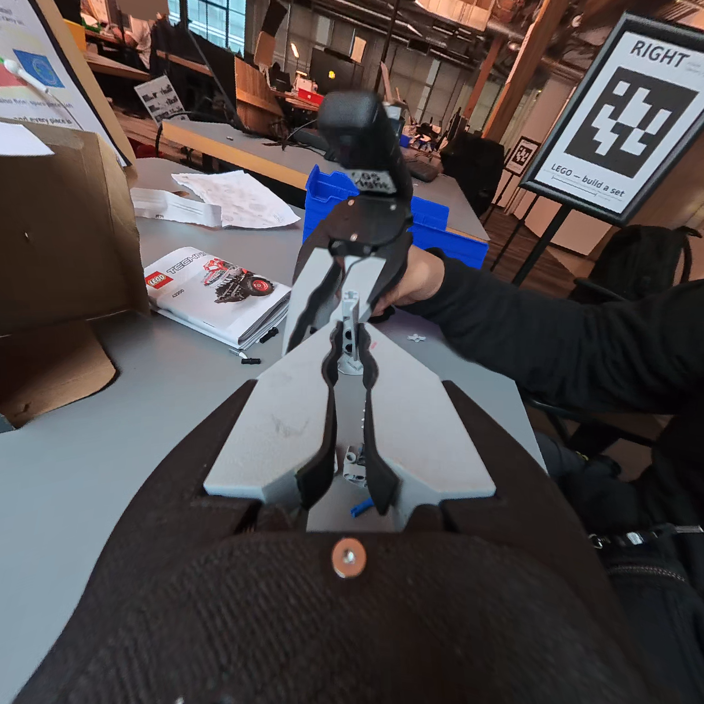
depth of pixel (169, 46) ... 280.9cm
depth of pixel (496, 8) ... 448.2cm
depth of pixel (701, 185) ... 395.5cm
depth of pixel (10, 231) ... 18.7cm
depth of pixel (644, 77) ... 57.1cm
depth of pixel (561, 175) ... 66.8cm
